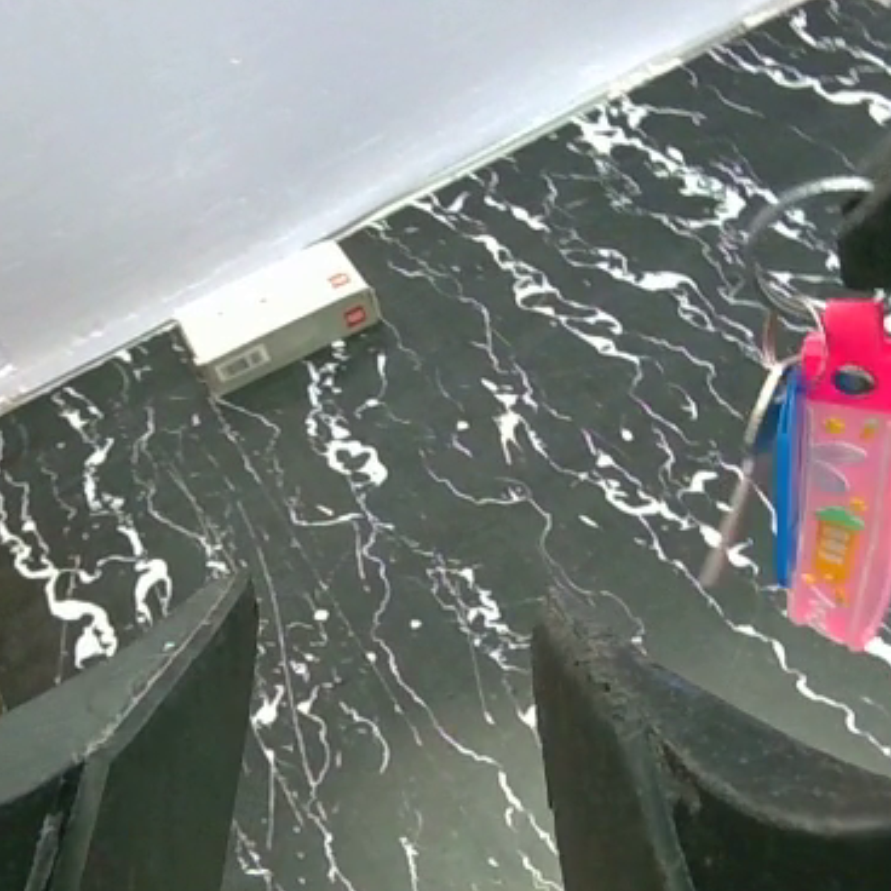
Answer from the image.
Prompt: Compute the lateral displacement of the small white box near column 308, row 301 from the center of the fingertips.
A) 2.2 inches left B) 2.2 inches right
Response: A

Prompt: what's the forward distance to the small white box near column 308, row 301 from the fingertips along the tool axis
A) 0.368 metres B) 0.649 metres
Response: A

